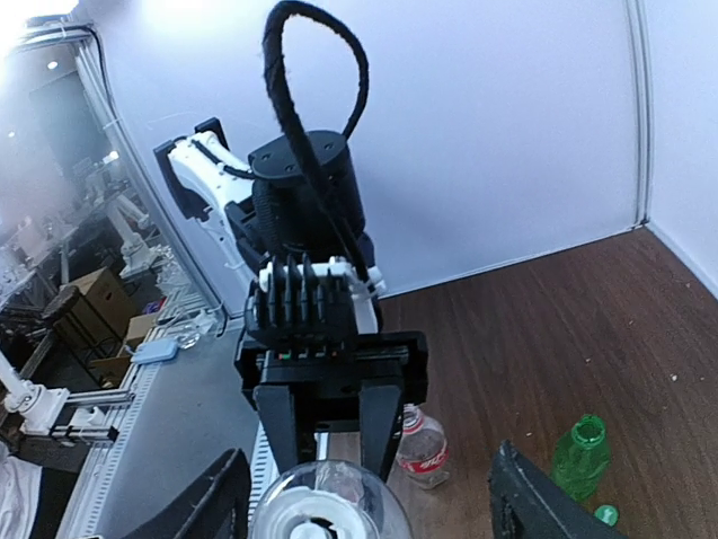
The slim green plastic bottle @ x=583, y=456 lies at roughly 28 centimeters from the camera.
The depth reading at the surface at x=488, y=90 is 59 centimeters.
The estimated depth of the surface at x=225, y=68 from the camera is 57 centimeters.
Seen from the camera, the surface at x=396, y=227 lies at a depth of 75 centimeters.
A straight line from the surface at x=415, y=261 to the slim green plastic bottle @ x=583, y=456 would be 55 centimeters long.
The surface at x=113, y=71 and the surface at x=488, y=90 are 69 centimeters apart.
